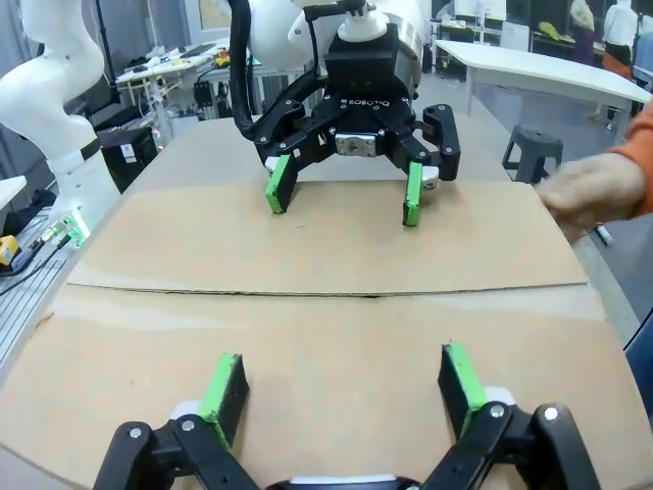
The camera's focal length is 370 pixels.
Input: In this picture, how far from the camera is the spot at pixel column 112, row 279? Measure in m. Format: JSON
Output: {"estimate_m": 0.219}
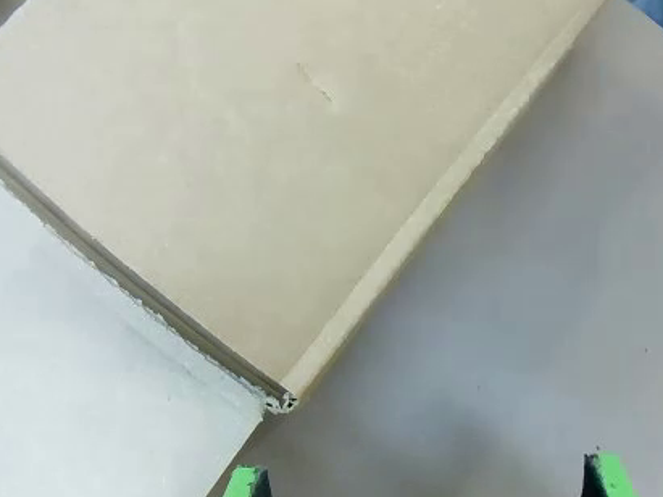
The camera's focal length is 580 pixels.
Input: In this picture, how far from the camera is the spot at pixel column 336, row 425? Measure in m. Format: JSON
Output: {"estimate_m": 0.243}
